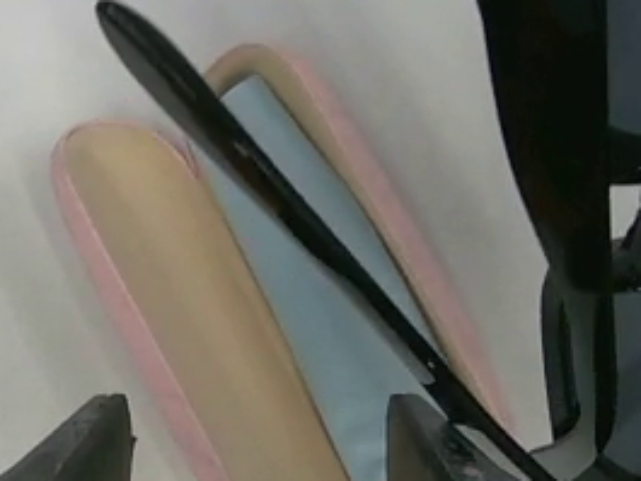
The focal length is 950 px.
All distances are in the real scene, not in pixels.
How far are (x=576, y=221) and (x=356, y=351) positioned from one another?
17.6cm

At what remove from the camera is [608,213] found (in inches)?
5.78

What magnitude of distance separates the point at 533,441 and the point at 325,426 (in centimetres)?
7.2

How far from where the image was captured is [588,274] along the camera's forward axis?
0.156 m

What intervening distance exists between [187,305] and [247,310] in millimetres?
21

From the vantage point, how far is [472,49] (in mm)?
350

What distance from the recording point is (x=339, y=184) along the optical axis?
0.964ft

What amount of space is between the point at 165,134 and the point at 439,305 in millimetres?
116

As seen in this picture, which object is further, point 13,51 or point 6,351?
point 13,51

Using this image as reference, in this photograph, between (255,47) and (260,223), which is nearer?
(255,47)

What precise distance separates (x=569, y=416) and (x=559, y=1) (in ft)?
0.284

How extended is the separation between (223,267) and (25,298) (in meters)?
0.068

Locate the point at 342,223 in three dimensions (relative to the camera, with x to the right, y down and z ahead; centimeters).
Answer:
(0.6, -0.5, 29.5)

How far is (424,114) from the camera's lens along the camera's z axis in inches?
13.52

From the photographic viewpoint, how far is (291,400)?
306 mm

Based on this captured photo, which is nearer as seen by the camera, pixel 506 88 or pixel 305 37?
pixel 506 88

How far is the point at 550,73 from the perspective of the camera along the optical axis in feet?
0.450

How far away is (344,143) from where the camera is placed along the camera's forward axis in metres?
0.287

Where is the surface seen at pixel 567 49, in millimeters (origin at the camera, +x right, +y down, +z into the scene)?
(34, -26, 133)

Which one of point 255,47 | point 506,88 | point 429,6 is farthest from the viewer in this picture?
point 429,6

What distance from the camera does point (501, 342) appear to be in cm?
32.9

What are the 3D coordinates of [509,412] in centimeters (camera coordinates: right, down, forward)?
(6.4, 5.9, 32.2)

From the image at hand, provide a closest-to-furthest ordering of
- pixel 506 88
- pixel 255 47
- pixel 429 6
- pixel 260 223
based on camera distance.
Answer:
pixel 506 88 < pixel 255 47 < pixel 260 223 < pixel 429 6
